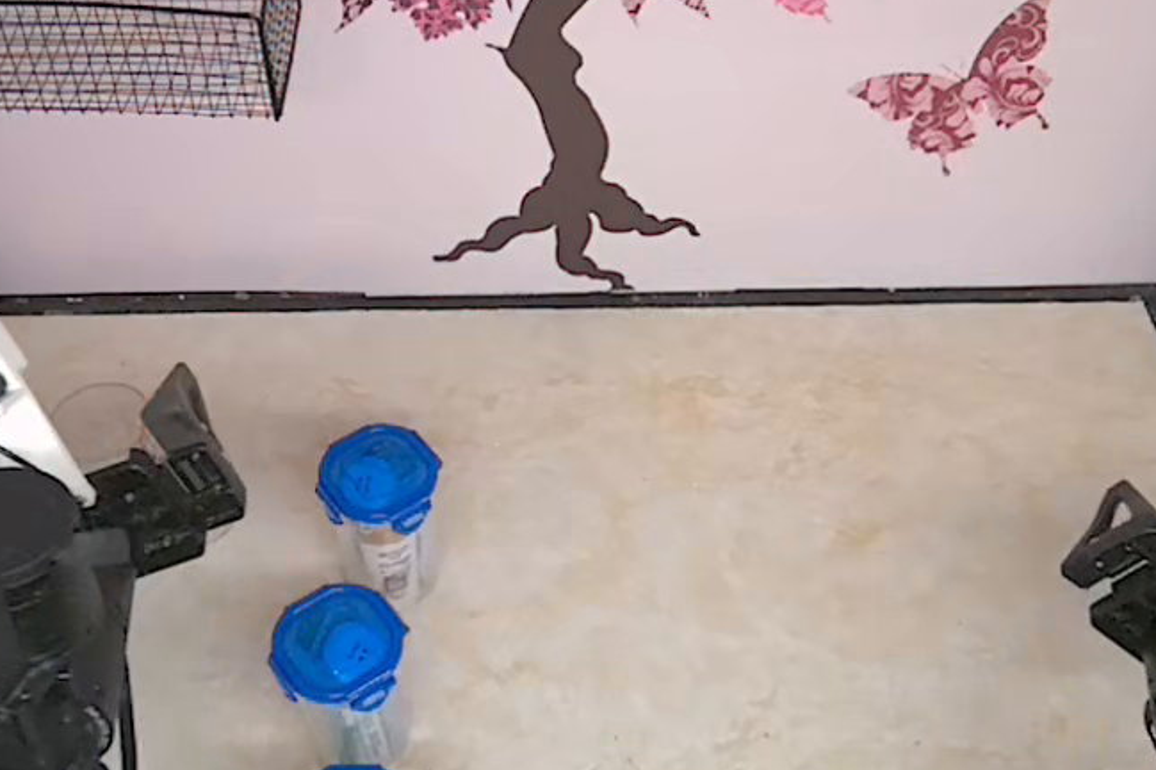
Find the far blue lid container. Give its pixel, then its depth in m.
(383, 483), 0.922 m
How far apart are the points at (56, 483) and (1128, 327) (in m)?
1.059
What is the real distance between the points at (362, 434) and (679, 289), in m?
0.439
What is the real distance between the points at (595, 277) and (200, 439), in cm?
72.1
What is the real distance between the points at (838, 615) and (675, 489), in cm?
17.3
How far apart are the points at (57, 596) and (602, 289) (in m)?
0.865
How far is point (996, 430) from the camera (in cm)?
113.9
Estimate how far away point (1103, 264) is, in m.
1.312
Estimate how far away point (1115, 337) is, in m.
1.216
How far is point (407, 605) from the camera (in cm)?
100.6
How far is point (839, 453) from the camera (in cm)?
112.3
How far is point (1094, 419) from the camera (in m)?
1.151
